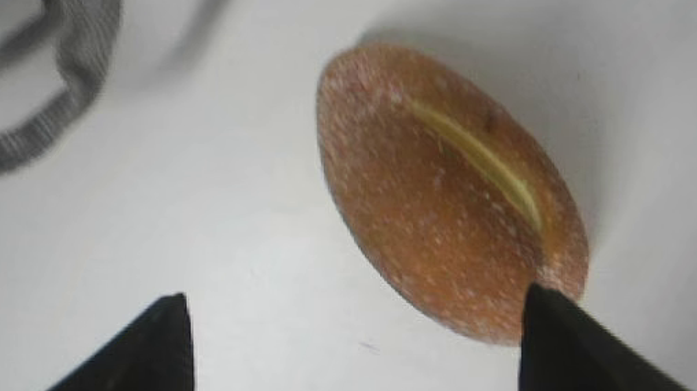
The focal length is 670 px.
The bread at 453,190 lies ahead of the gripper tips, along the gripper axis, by 3.0 in.
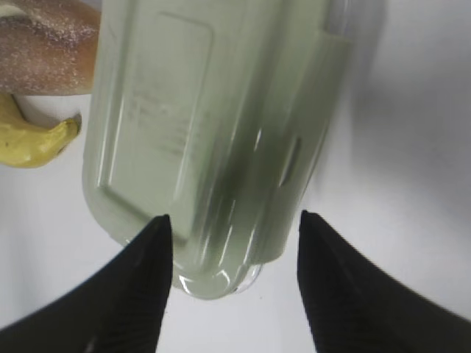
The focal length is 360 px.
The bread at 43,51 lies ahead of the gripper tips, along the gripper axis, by 4.6 in.
